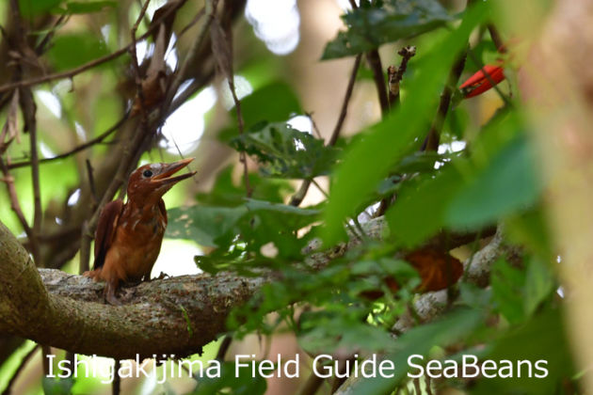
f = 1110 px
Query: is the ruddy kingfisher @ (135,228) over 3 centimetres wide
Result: yes
